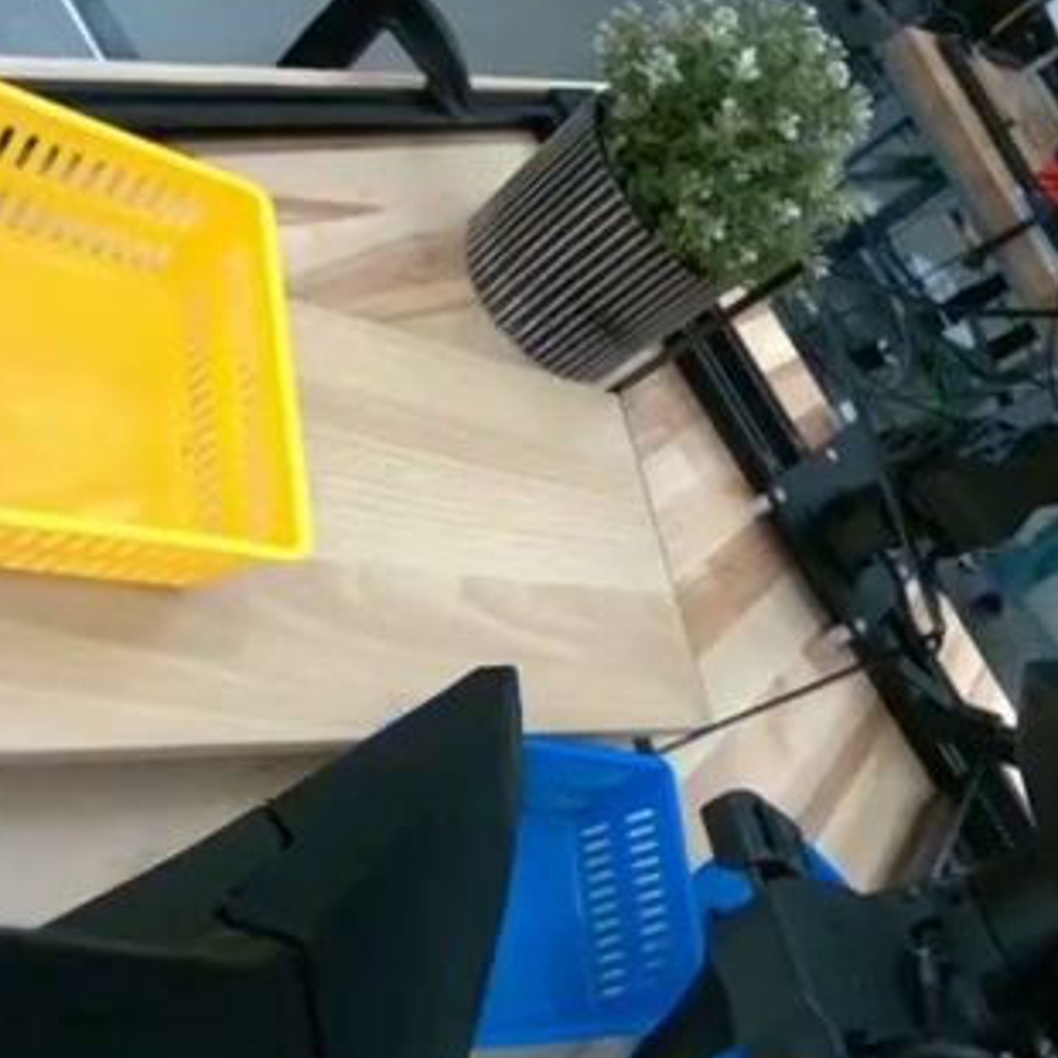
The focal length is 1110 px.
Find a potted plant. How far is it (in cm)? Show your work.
Pixel: (677, 192)
Endpoints: (473, 271), (841, 56)
Span in pixels = √((841 − 473)² + (271 − 56)²) = 426 px
True span ≈ 23.6 cm
Depth = focal length × true span / span in pixels = 1110 × 23.6 / 426 = 61.5 cm
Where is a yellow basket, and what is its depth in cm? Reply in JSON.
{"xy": [93, 397], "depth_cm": 38.2}
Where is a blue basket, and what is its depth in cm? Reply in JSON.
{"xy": [602, 940], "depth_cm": 49.3}
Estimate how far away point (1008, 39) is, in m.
2.248
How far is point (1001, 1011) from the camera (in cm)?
35.0
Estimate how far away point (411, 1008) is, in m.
0.074
